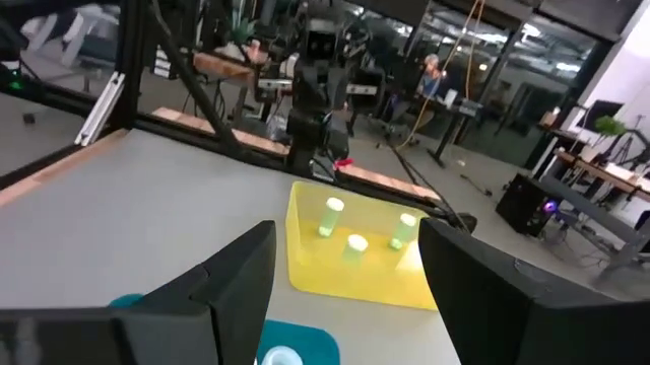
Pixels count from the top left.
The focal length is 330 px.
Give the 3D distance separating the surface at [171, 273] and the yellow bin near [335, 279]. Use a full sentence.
The straight-line distance between the surface at [171, 273] and the yellow bin near [335, 279] is 0.192 m.
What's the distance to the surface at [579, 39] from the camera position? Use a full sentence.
From the lens, the surface at [579, 39] is about 4.187 m away.
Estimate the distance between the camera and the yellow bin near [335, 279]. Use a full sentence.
The yellow bin near [335, 279] lies at roughly 0.411 m from the camera.
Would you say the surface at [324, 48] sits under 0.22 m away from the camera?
No.
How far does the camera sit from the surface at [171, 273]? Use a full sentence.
The depth at the surface at [171, 273] is 0.372 m.
